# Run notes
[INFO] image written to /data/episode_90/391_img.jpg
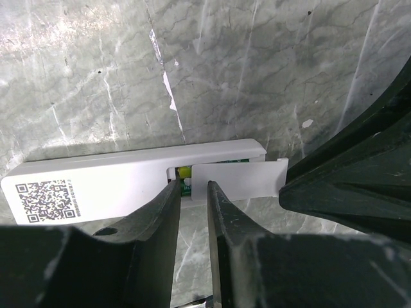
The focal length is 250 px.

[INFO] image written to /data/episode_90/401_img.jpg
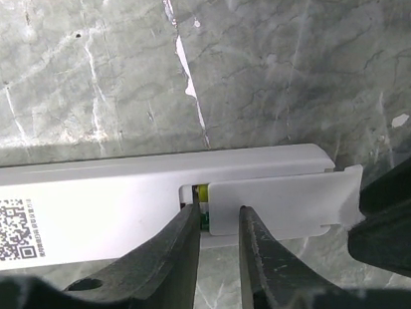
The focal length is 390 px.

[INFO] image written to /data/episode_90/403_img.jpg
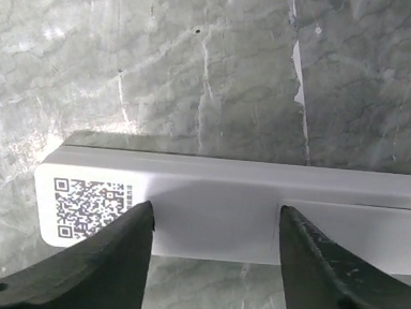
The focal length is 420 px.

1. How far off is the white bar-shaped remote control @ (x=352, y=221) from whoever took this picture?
~14.9 cm
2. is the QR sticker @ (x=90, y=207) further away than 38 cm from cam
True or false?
False
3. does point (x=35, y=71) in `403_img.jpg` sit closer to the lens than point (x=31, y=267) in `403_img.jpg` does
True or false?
False
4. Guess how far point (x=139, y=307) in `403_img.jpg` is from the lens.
~12.8 cm
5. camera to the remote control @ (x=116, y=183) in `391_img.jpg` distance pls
~14.2 cm
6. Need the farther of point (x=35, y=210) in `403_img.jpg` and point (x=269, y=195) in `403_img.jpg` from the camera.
Point (x=35, y=210) in `403_img.jpg`
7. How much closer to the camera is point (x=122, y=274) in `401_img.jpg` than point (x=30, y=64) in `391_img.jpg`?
4.8 cm
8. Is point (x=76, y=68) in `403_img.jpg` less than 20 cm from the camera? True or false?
True
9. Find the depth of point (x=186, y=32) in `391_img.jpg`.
~13.9 cm
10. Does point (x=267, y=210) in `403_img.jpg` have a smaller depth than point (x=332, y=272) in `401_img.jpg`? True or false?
True
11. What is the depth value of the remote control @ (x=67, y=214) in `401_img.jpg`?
~14.6 cm
